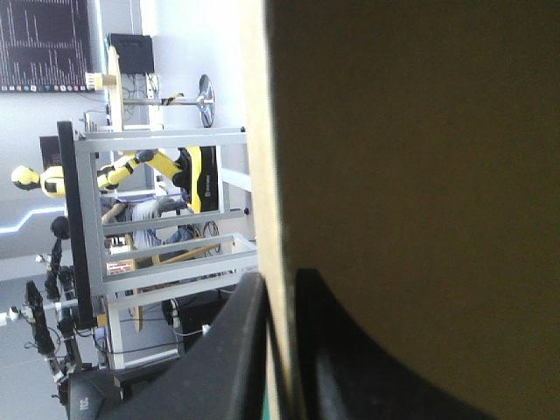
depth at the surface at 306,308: 0.09 m
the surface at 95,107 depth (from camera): 5.75 m
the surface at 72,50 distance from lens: 5.62 m
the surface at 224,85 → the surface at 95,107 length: 3.06 m
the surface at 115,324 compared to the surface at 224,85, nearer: The surface at 115,324
